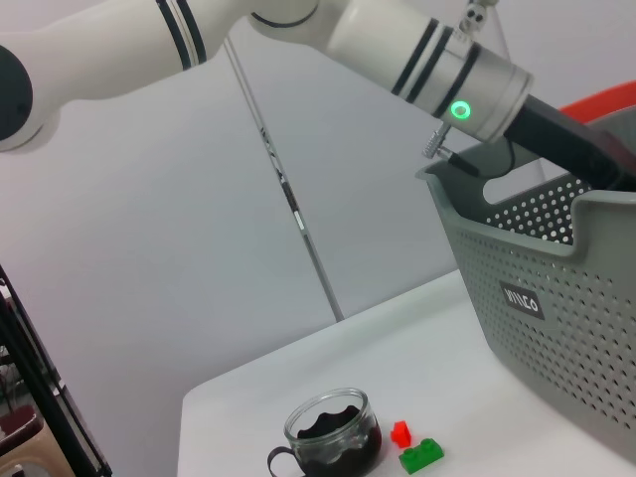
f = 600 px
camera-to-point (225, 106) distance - 78.8cm
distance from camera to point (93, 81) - 39.3cm
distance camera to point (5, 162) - 76.6cm
